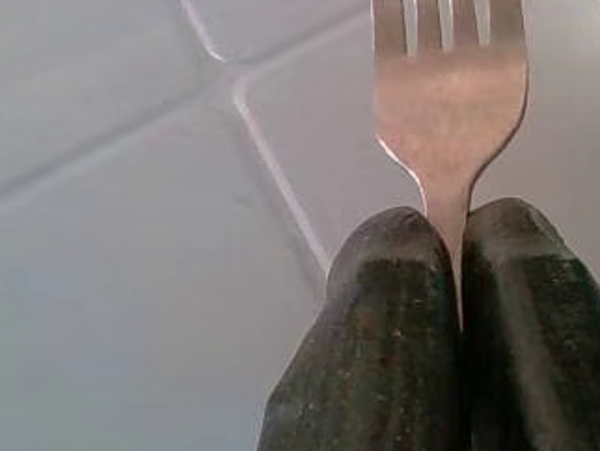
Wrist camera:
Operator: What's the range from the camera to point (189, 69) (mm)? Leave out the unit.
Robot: 200
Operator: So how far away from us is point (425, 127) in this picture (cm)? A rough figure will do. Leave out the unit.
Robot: 11
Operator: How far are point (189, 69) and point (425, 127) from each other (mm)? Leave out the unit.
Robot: 107
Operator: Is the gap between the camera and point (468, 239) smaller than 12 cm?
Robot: yep
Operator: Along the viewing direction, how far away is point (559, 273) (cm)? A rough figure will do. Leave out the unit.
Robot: 7
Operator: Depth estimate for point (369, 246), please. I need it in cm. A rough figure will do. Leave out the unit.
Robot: 9
